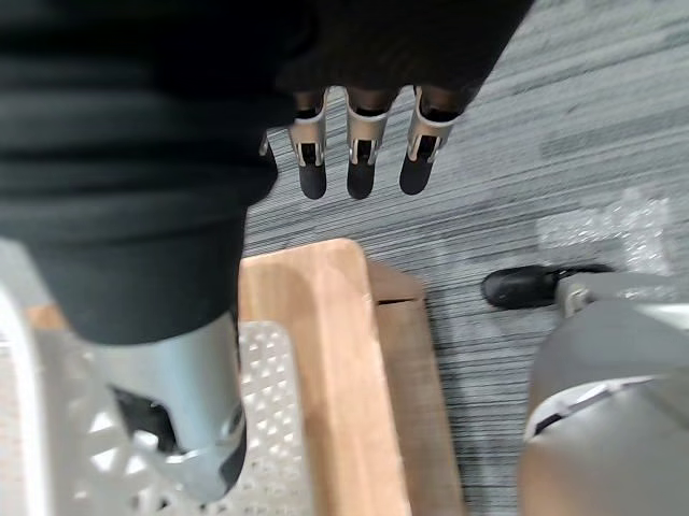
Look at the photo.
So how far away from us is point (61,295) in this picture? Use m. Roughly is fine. About 0.05 m
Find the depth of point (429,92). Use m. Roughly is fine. About 0.10 m
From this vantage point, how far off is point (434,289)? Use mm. About 618 mm
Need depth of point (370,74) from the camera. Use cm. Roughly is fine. About 7 cm
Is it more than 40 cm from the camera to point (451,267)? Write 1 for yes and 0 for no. 1
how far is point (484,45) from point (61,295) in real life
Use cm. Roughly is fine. About 9 cm
